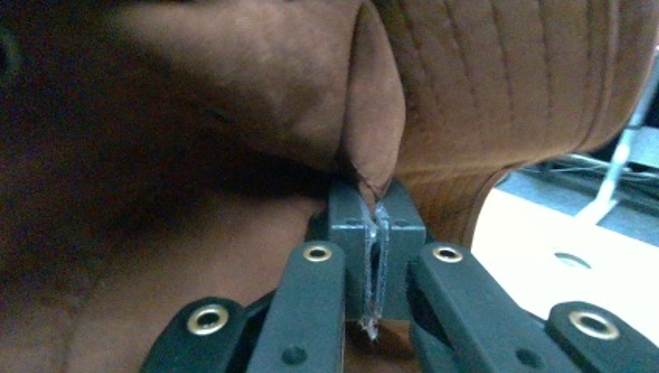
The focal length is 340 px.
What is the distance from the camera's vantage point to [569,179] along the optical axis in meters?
1.730

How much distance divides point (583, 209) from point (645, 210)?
0.270 meters

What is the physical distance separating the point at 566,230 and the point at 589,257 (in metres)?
0.052

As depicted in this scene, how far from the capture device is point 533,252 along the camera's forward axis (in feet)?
1.388

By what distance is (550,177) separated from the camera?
175.5cm

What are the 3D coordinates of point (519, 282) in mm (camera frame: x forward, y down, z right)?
(382, 109, 217)

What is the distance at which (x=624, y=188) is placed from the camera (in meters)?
1.639

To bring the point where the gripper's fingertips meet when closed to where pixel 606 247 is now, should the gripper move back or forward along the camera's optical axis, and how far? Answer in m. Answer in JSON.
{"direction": "forward", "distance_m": 0.310}

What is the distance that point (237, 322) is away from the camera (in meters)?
0.060

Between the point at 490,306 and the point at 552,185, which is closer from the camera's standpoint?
the point at 490,306

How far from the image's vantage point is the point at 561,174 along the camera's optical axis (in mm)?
1777

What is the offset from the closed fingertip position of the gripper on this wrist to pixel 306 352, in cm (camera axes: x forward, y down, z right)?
(-6.1, 1.9, -1.2)

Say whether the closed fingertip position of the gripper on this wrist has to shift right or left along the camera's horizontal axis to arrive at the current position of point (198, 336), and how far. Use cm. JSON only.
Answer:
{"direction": "left", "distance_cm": 3.1}

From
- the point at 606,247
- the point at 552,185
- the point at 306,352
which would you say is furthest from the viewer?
the point at 552,185

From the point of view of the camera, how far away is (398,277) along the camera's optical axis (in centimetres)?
8.8

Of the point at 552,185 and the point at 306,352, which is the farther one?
the point at 552,185

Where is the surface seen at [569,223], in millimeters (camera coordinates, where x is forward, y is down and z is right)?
(470, 52, 337)

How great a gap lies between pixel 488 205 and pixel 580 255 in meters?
0.137

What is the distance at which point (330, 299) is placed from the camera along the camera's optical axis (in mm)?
63

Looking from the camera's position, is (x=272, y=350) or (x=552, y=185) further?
(x=552, y=185)

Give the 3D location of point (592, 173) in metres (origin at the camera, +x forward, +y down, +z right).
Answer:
(1.760, -0.067, 1.386)

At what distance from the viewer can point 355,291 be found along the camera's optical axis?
89 millimetres

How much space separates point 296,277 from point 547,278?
414 millimetres

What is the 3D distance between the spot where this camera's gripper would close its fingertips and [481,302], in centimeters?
5.5

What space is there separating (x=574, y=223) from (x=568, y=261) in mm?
93

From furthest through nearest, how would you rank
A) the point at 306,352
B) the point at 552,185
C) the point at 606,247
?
1. the point at 552,185
2. the point at 606,247
3. the point at 306,352

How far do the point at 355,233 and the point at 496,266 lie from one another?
383 mm
